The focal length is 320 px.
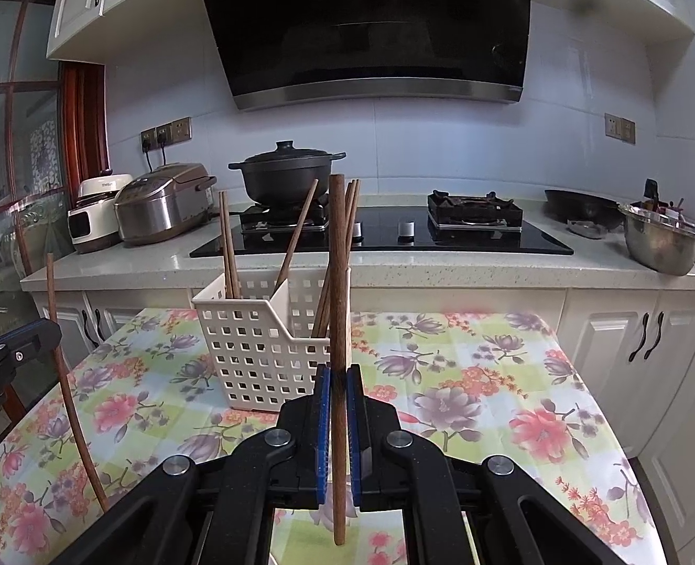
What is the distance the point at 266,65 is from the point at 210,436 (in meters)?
0.94

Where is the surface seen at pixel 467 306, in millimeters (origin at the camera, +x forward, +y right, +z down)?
(535, 209, 40)

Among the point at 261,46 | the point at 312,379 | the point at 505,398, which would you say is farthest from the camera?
the point at 261,46

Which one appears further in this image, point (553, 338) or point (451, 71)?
point (451, 71)

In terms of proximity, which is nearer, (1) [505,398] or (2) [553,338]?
(1) [505,398]

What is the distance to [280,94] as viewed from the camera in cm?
86.3

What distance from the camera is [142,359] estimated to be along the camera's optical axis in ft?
1.46

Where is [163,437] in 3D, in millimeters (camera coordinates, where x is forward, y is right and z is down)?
(296, -210, 176)

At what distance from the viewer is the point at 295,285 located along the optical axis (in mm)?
358

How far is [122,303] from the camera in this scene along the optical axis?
0.64 metres

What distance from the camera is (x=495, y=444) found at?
276 millimetres

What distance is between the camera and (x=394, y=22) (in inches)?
25.93

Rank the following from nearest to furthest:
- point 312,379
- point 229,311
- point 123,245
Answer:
1. point 229,311
2. point 312,379
3. point 123,245

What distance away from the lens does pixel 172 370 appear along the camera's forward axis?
1.375 feet

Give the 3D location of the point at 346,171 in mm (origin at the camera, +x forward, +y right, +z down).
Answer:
(1035, -1, -368)

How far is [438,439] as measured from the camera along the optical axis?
0.29 m

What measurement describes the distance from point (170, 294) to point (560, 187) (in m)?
1.24

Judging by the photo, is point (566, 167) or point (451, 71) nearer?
point (451, 71)

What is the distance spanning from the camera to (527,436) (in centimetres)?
27.8

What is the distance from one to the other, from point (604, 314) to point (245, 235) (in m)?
0.83

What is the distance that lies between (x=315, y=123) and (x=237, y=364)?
0.91 meters

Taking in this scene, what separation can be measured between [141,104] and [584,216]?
1.64m

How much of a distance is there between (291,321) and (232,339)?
0.08 m
